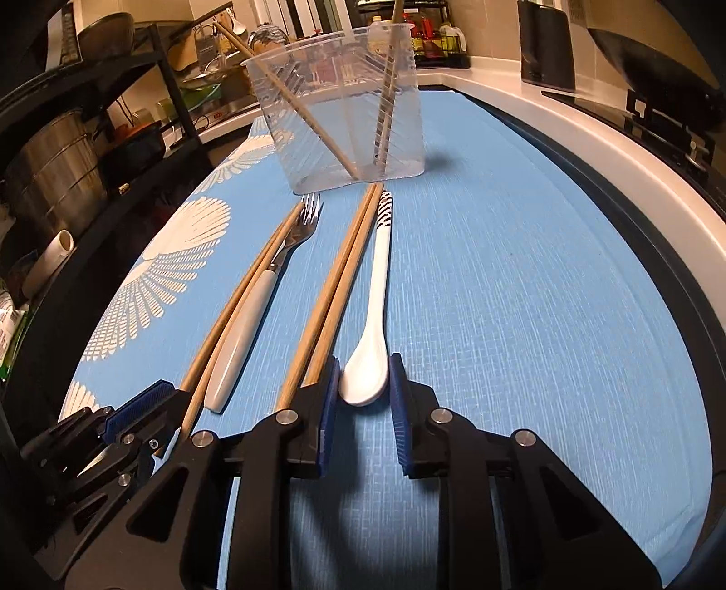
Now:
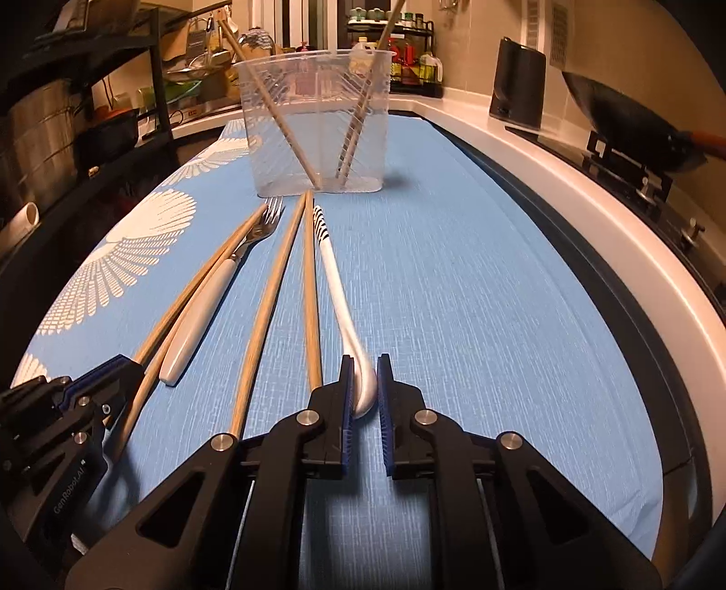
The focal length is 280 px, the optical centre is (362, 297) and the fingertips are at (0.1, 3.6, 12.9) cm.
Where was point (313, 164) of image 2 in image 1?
[347, 154]
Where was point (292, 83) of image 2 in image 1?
[311, 72]
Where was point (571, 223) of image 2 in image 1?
[630, 198]
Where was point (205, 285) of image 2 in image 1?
[245, 301]
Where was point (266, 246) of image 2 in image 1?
[307, 250]
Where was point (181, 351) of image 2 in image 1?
[224, 376]
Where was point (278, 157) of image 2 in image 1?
[308, 150]
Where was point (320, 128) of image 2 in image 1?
[347, 115]
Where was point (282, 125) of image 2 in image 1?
[307, 116]
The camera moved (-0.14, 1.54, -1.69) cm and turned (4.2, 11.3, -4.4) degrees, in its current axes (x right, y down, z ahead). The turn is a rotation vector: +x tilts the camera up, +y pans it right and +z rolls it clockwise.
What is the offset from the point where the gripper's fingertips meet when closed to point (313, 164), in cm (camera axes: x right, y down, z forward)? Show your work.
In image 1: (347, 154)
Lens distortion: too large to triangulate
Estimated depth ≈ 26.3 cm
Right of the camera ≈ -5.1 cm
Down from the camera ≈ -13.8 cm
Offset = (right, down, depth) - fingertips = (-5.1, -13.8, 26.3) - (0.1, 3.6, 12.9) = (-5.2, -17.4, 13.4) cm
Between the fingers? no
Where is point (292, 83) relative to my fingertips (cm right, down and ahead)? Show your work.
In image 1: (311, 72)
Lens distortion: too large to triangulate
Estimated depth ≈ 19.9 cm
Right of the camera ≈ -6.6 cm
Down from the camera ≈ -20.1 cm
Offset = (right, down, depth) - fingertips = (-6.6, -20.1, 19.9) - (0.1, 3.6, 12.9) = (-6.7, -23.7, 7.0) cm
Between the fingers? no
